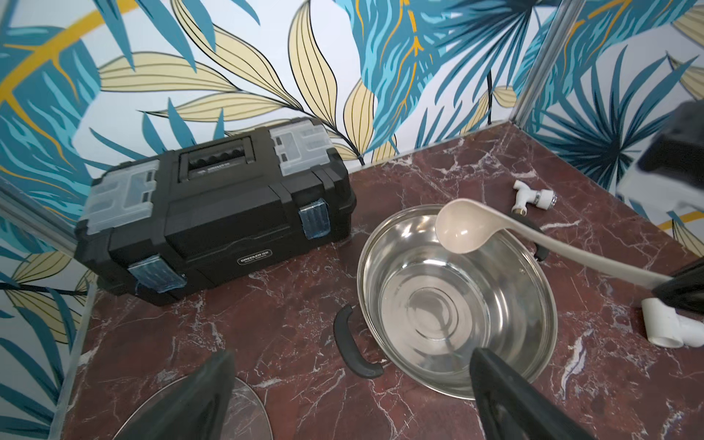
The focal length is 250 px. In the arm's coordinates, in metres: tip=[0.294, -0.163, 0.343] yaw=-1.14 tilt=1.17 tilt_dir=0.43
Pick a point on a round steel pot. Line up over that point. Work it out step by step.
Round steel pot: pixel (443, 303)
Spot straight below the gripper: (353, 417)
Error right in the picture: about 0.164 m
Error up in the picture: about 0.153 m
Picture right, in the arm's axes = (cos(yaw), sin(yaw)) = (cos(-1.14), sin(-1.14)) = (0.418, -0.909)
Picture up, in the arm's axes = (-sin(yaw), cos(yaw)) = (0.909, 0.418)
Move = error right * picture right + error up * picture up = 0.164 * (0.418, -0.909) + 0.153 * (0.909, 0.418) = (0.208, -0.085) m
Goal = tip + move = (0.294, -0.163) + (0.208, -0.085) = (0.502, -0.248) m
Distance to move = sqrt(0.208^2 + (-0.085)^2) = 0.225 m
Lined up before the move (within 0.02 m)? 0.225 >= 0.02, so no
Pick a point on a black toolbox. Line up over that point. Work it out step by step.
Black toolbox: pixel (194, 216)
Spot straight below the gripper: (353, 417)
Error right in the picture: about -0.231 m
Error up in the picture: about 0.212 m
Picture right, in the arm's axes = (cos(yaw), sin(yaw)) = (cos(-1.14), sin(-1.14)) = (0.418, -0.909)
Picture up, in the arm's axes = (-sin(yaw), cos(yaw)) = (0.909, 0.418)
Move = error right * picture right + error up * picture up = -0.231 * (0.418, -0.909) + 0.212 * (0.909, 0.418) = (0.096, 0.299) m
Goal = tip + move = (0.294, -0.163) + (0.096, 0.299) = (0.390, 0.136) m
Distance to move = sqrt(0.096^2 + 0.299^2) = 0.314 m
Lined up before the move (within 0.02 m)? 0.314 >= 0.02, so no
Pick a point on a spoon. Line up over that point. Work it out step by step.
Spoon: pixel (468, 222)
Spot straight below the gripper: (353, 417)
Error right in the picture: about 0.166 m
Error up in the picture: about 0.200 m
Picture right, in the arm's axes = (cos(yaw), sin(yaw)) = (cos(-1.14), sin(-1.14)) = (0.418, -0.909)
Picture up, in the arm's axes = (-sin(yaw), cos(yaw)) = (0.909, 0.418)
Move = error right * picture right + error up * picture up = 0.166 * (0.418, -0.909) + 0.200 * (0.909, 0.418) = (0.251, -0.067) m
Goal = tip + move = (0.294, -0.163) + (0.251, -0.067) = (0.545, -0.230) m
Distance to move = sqrt(0.251^2 + (-0.067)^2) = 0.260 m
Lined up before the move (within 0.02 m)? 0.260 >= 0.02, so no
